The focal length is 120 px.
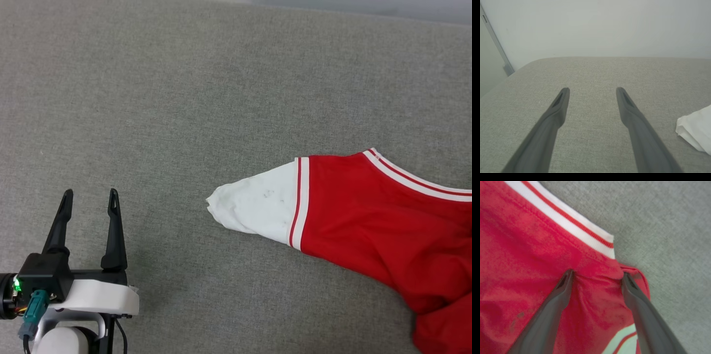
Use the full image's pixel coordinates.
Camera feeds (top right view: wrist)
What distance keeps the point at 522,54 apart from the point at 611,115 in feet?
2.390

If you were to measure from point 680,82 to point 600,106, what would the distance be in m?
0.187

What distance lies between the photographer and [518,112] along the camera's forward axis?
0.230 meters

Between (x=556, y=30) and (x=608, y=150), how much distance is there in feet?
1.957

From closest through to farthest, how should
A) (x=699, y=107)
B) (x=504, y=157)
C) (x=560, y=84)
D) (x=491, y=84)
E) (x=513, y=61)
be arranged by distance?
(x=504, y=157), (x=699, y=107), (x=560, y=84), (x=491, y=84), (x=513, y=61)

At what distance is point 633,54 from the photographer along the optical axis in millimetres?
580

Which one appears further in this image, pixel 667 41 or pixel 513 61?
pixel 513 61

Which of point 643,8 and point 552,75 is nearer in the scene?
point 552,75

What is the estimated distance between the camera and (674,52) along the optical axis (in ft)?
1.769

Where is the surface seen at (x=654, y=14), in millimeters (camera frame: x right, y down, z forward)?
(244, -296, 463)

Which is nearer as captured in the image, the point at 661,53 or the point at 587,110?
the point at 587,110

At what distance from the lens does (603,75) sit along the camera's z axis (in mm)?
301

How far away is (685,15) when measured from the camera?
443mm

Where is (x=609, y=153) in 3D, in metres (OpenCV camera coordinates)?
(0.018, 0.089, 0.157)

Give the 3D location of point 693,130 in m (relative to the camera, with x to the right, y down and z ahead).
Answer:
(0.137, 0.061, 0.158)

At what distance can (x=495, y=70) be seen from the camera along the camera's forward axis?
0.675 metres

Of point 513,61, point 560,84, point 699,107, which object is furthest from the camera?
point 513,61

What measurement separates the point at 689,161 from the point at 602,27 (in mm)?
542

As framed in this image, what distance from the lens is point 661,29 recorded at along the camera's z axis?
0.491 m

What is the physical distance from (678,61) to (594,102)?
0.299 meters

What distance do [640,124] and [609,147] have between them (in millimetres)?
113

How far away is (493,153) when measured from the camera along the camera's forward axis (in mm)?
172

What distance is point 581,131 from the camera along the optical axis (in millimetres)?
184
